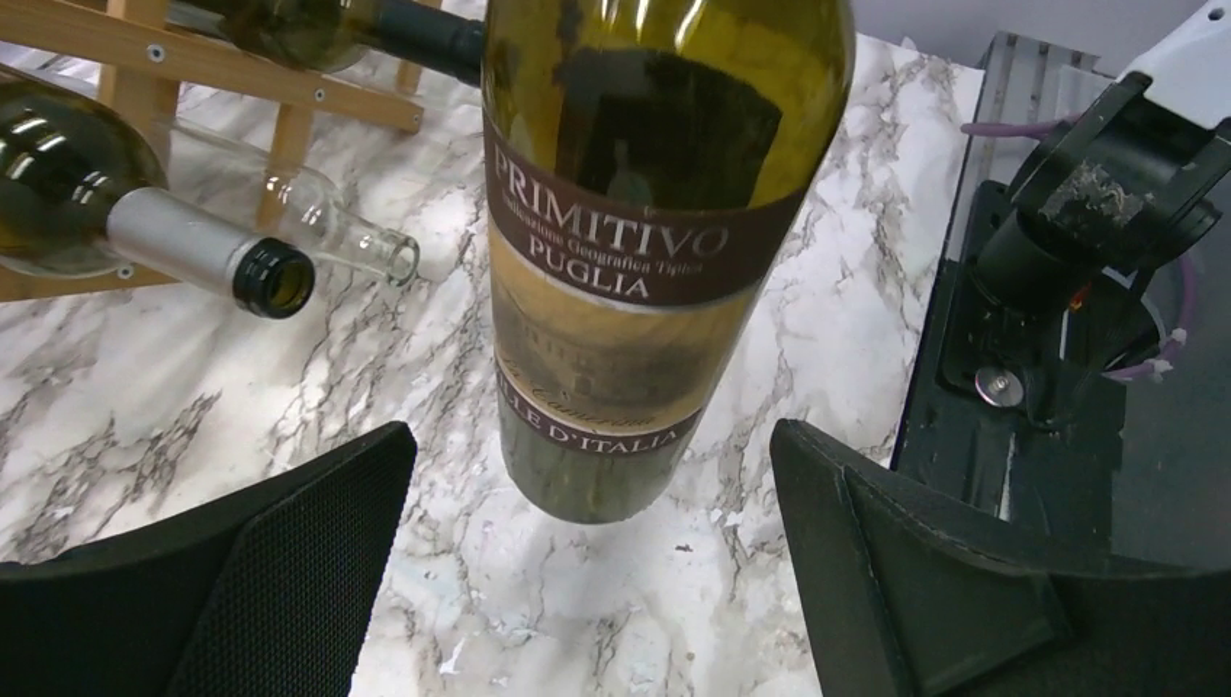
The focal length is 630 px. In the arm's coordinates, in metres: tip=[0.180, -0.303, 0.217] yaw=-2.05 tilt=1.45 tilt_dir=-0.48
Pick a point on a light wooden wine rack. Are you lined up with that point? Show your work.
Light wooden wine rack: pixel (113, 32)
Spot straight below the gripper: (585, 612)
Gap right in the image ≈ -0.204 m
Gap up in the image ≈ 0.191 m
Image right, in the arm's axes = (cos(yaw), sin(yaw)) = (cos(-2.05), sin(-2.05)) = (-0.461, -0.887)
Image up, in the arm's axes = (-sin(yaw), cos(yaw)) = (0.887, -0.461)
Move = gap right · image right + gap up · image up = -0.204 · (-0.461, -0.887) + 0.191 · (0.887, -0.461) = (0.263, 0.093) m
Goal = tip + move = (0.180, -0.303) + (0.263, 0.093) = (0.443, -0.210) m
Distance to move = √(0.263² + 0.093²) = 0.279 m
Lined up (within 0.02 m)? 0.279 ≥ 0.02, so no
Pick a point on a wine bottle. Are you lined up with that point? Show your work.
Wine bottle: pixel (314, 35)
Spot straight below the gripper: (585, 612)
Gap right in the image ≈ -0.141 m
Gap up in the image ≈ 0.234 m
Image right, in the arm's axes = (cos(yaw), sin(yaw)) = (cos(-2.05), sin(-2.05)) = (-0.461, -0.887)
Image up, in the arm's axes = (-sin(yaw), cos(yaw)) = (0.887, -0.461)
Move = gap right · image right + gap up · image up = -0.141 · (-0.461, -0.887) + 0.234 · (0.887, -0.461) = (0.273, 0.017) m
Goal = tip + move = (0.180, -0.303) + (0.273, 0.017) = (0.453, -0.286) m
Distance to move = √(0.273² + 0.017²) = 0.274 m
Lined up (within 0.02 m)? 0.274 ≥ 0.02, so no
